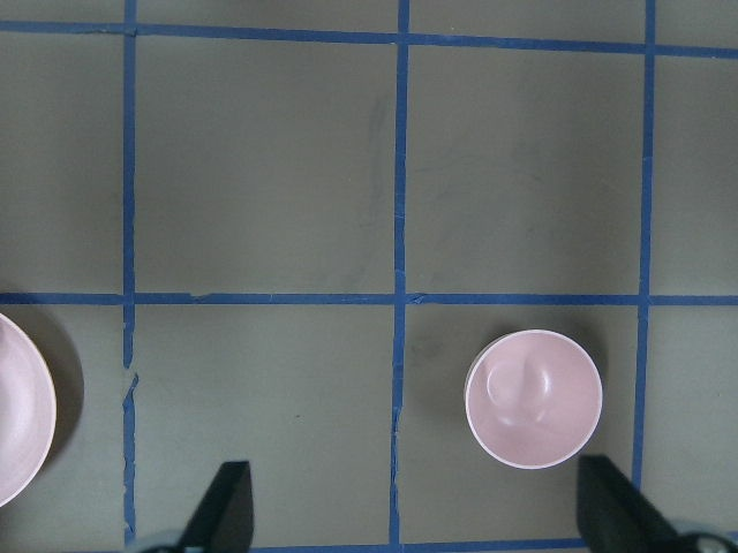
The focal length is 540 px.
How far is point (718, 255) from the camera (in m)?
0.51
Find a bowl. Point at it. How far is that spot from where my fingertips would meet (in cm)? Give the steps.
Where the fingertips would meet: pixel (411, 470), depth ≈ 16.0 cm
Bowl: pixel (534, 386), depth ≈ 50.3 cm
Forward = object depth - fingertip depth = 50.3 - 16.0 = 34.3 cm
Right of the fingertips ≈ 14.2 cm
Down from the fingertips ≈ 4.4 cm
Total distance = √(forward² + right² + down²) = √(34.3² + 14.2² + 4.4²) = 37.4 cm
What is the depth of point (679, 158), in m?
0.51
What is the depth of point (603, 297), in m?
0.51
